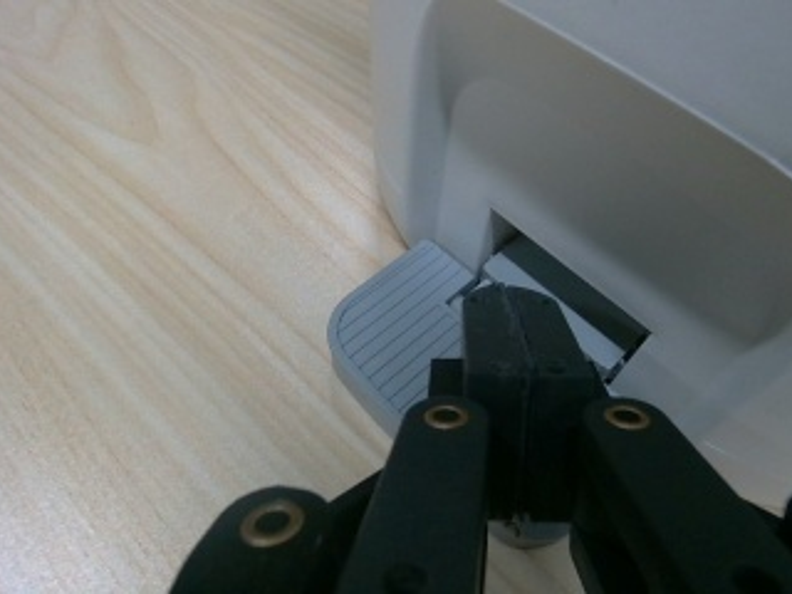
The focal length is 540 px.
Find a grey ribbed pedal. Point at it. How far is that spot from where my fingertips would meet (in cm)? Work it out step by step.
Where the fingertips would meet: pixel (499, 338), depth ≈ 11.2 cm
Grey ribbed pedal: pixel (394, 327), depth ≈ 11.3 cm
Forward = object depth - fingertip depth = 11.3 - 11.2 = 0.1 cm
Right of the fingertips ≈ -2.2 cm
Down from the fingertips ≈ -0.2 cm
Total distance = √(forward² + right² + down²) = √(0.1² + (-2.2)² + (-0.2)²) = 2.2 cm
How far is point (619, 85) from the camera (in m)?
0.07
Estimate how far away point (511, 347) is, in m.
0.08
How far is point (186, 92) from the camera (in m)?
0.17
